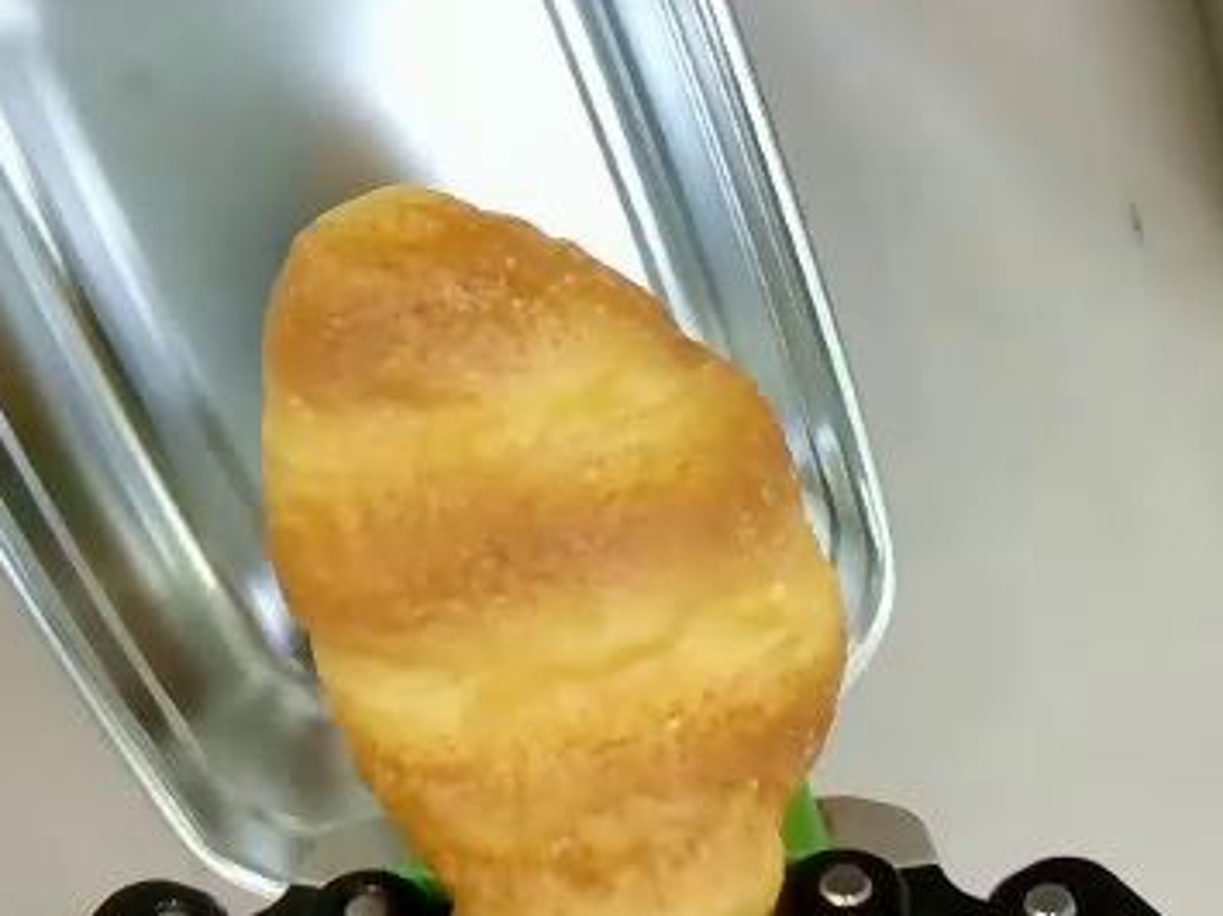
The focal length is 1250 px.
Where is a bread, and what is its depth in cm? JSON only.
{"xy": [563, 587], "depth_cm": 9.8}
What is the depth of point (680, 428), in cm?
10.1
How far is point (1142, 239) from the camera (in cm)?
24.8
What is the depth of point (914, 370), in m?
0.250
